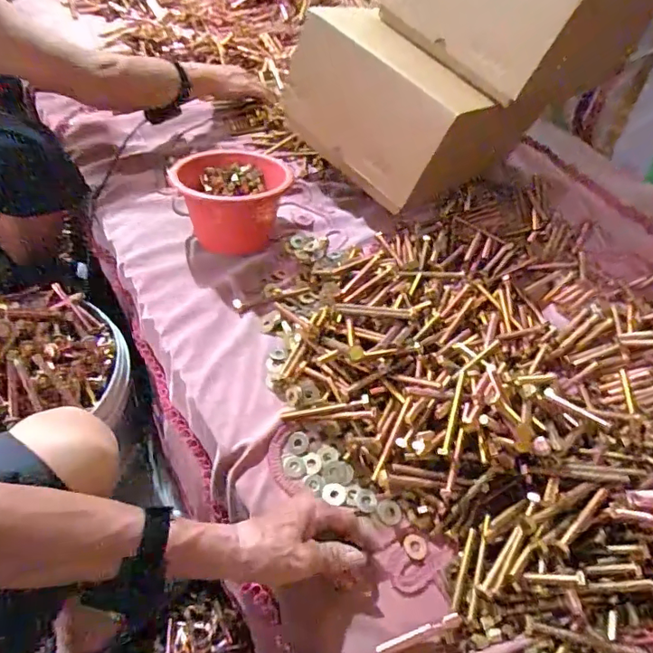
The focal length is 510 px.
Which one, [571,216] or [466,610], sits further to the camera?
[571,216]

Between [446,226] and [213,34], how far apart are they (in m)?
0.694

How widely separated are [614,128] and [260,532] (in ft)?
3.467

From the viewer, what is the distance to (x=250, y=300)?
0.722 metres

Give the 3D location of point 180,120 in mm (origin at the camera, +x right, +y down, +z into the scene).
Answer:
(-280, -394, 959)

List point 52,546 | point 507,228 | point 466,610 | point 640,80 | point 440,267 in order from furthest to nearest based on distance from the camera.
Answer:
point 640,80, point 507,228, point 440,267, point 466,610, point 52,546

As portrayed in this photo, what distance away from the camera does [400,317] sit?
683 mm

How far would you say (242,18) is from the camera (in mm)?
1380

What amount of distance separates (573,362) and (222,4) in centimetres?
129.0

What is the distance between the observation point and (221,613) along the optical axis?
82.5cm

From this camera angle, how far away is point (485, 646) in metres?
0.494

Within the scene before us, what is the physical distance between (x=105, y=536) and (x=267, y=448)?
222 millimetres

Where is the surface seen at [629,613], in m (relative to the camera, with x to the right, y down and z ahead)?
(0.290, 0.275, 0.517)

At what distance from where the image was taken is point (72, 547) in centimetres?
39.6

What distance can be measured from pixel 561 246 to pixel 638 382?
0.280m

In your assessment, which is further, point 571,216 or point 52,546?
point 571,216

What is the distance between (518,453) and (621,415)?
7.19 inches

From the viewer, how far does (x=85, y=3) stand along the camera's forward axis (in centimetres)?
127.1

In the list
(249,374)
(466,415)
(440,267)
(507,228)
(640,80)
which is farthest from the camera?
(640,80)

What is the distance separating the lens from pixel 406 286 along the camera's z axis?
746 millimetres

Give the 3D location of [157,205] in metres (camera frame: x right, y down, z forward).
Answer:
(-0.275, -0.197, 0.820)

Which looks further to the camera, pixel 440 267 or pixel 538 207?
pixel 538 207

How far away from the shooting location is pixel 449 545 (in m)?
0.551
